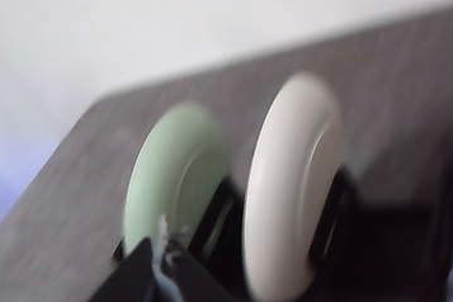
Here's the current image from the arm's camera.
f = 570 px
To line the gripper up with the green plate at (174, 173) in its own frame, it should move 1.4 cm to the right and 15.4 cm down.
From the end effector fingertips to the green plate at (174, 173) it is 41.4 cm.
